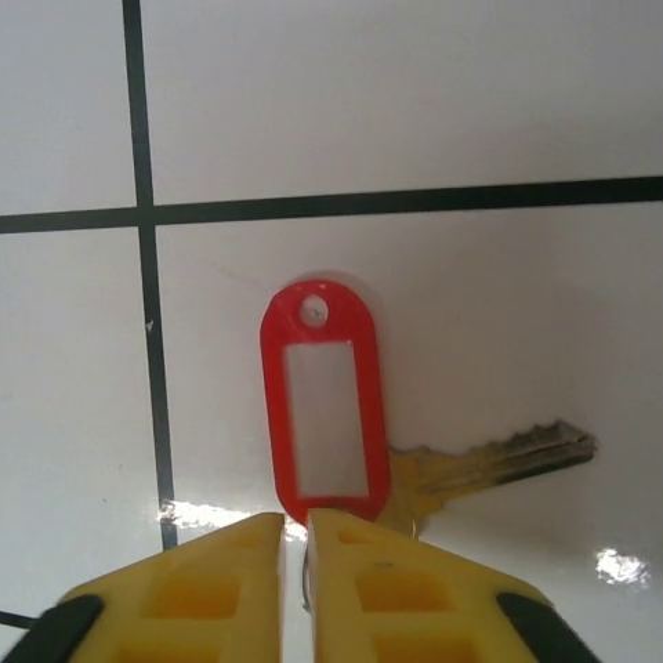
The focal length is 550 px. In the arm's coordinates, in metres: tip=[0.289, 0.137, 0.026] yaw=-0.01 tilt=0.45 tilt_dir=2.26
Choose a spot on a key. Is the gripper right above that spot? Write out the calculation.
Key: pixel (495, 459)
Where the gripper would land: (320, 501)
Error right in the picture ≈ 0.032 m
Error up in the picture ≈ 0.011 m
Picture right, in the arm's axes = (cos(yaw), sin(yaw)) = (cos(-0.01), sin(-0.01)) = (1.000, -0.010)
Picture up, in the arm's axes = (-sin(yaw), cos(yaw)) = (0.010, 1.000)
Move = error right × picture right + error up × picture up = 0.032 × (1.000, -0.010) + 0.011 × (0.010, 1.000) = (0.032, 0.011) m
Goal = tip + move = (0.289, 0.137) + (0.032, 0.011) = (0.321, 0.148) m
Distance to move = √(0.032² + 0.011²) = 0.034 m
Lined up (within 0.02 m)? 0.034 ≥ 0.02, so no
